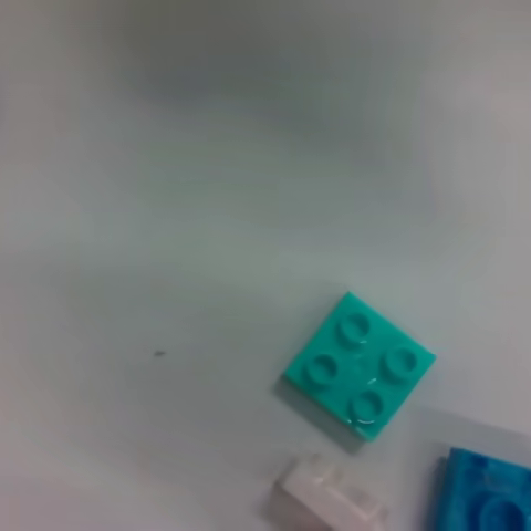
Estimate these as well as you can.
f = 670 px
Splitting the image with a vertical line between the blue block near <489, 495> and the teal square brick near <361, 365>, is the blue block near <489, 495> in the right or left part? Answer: right
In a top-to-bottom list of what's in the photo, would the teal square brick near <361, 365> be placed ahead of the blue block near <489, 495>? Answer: yes
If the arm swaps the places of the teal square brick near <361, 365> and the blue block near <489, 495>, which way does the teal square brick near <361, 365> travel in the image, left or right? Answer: right
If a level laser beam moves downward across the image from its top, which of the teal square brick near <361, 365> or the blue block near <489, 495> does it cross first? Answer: the teal square brick
